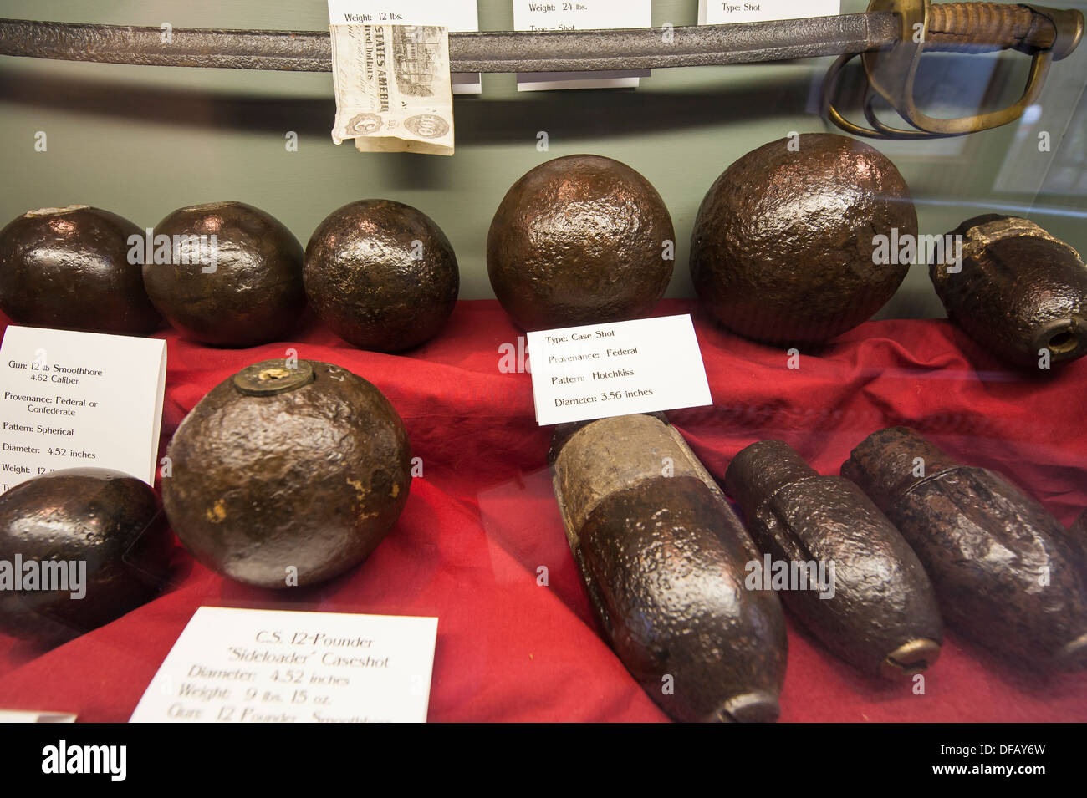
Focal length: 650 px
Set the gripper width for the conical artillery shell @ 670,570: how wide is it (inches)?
Around 3 inches across.
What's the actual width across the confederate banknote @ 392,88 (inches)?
Around 4 inches across.
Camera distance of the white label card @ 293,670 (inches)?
Roughly 11 inches from the viewpoint.
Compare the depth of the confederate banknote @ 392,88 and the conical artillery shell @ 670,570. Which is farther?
That's the confederate banknote.
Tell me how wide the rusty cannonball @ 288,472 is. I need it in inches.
roughly 5 inches
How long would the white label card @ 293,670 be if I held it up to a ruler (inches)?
close to 5 inches
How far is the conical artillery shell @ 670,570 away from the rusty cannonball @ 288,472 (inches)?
roughly 7 inches
